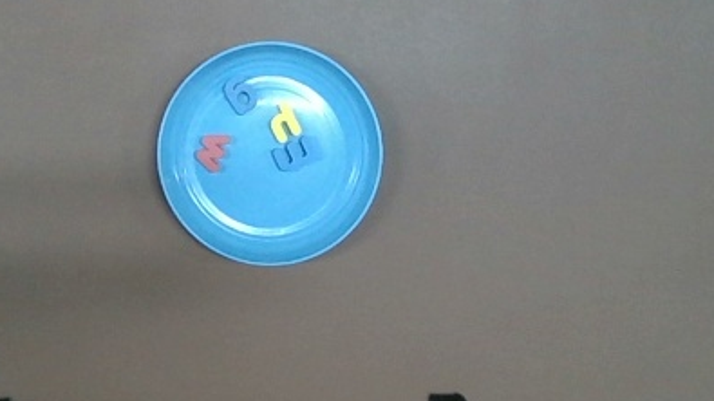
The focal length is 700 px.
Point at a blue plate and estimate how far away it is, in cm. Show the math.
Position in the image: (272, 138)
Opposite edges: (158, 153), (382, 153)
Size in the image = 382 - 158 = 224 px
Physical size ≈ 19.6 cm
Distance = focal length * physical size / size in the image = 700 * 19.6 / 224 = 61.3 cm
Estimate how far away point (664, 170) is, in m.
0.640
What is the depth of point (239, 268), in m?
0.646
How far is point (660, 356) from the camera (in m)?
0.658
